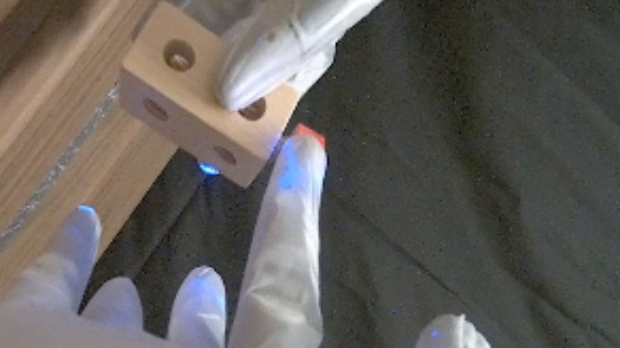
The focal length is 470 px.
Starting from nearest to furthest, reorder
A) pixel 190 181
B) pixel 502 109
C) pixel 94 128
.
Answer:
1. pixel 94 128
2. pixel 190 181
3. pixel 502 109

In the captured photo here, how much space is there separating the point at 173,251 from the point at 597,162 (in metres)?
0.678

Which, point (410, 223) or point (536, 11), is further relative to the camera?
point (536, 11)

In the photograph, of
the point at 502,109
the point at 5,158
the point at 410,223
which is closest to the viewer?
the point at 5,158

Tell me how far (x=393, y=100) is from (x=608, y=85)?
0.379 meters

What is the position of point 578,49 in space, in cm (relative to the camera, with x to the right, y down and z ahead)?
(42.2, -17.3, 91.1)

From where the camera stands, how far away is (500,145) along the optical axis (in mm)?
804

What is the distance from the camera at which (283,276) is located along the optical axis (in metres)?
0.119

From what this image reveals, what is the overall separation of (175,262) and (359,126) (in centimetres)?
32.8

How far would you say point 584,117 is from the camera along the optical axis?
0.872m

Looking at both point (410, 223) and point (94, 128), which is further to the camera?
point (410, 223)

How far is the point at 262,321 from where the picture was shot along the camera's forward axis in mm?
110

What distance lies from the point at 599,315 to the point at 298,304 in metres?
0.791

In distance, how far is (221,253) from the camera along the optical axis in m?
0.611

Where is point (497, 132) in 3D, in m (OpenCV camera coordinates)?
(0.276, -0.049, 0.809)

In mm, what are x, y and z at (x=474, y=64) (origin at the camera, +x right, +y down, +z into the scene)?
(244, -147, 836)

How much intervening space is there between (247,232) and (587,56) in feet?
2.099

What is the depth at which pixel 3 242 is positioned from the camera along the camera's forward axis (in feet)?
1.016

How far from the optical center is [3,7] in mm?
211

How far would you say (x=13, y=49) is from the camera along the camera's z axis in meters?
0.230

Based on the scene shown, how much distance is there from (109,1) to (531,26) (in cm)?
76.7

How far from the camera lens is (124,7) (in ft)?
1.043

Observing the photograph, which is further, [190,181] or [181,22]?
[190,181]
